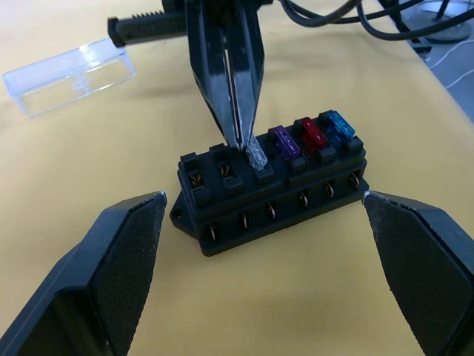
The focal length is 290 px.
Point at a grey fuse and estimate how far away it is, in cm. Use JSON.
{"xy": [257, 157], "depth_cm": 14.2}
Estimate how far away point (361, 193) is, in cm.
15.8
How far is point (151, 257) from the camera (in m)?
0.09
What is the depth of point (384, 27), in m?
0.28
